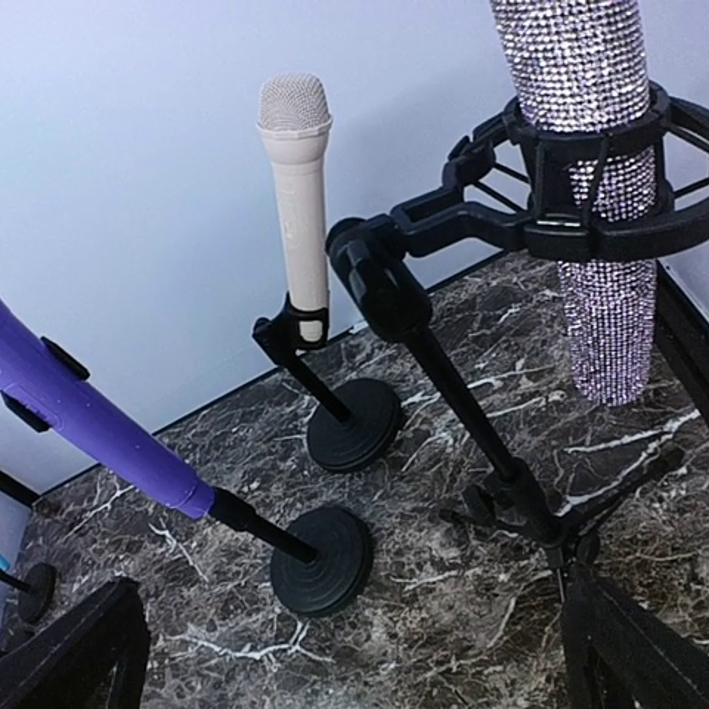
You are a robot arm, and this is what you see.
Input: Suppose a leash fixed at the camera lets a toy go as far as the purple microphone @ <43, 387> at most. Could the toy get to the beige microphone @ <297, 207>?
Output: no
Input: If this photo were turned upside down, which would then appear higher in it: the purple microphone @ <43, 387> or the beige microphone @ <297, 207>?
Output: the purple microphone
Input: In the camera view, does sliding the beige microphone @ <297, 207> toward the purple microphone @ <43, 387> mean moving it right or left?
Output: left
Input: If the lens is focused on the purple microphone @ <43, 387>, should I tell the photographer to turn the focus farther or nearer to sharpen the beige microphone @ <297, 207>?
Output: farther
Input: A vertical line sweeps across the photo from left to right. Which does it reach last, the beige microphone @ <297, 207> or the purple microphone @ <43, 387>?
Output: the beige microphone
